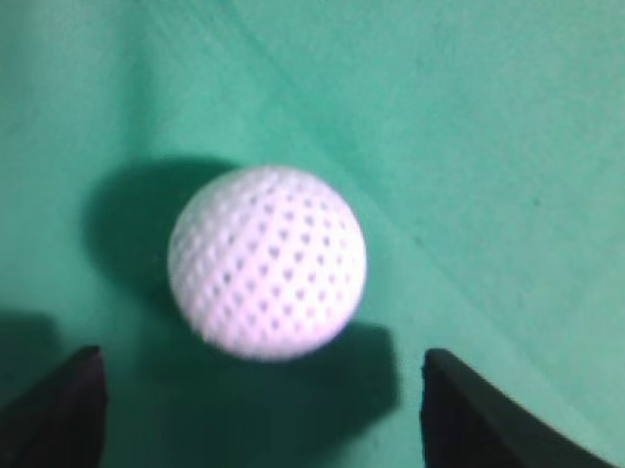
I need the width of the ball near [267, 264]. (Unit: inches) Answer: The ball near [267, 264]: about 1.7 inches.
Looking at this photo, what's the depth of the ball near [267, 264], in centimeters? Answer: That's 11.0 centimeters.
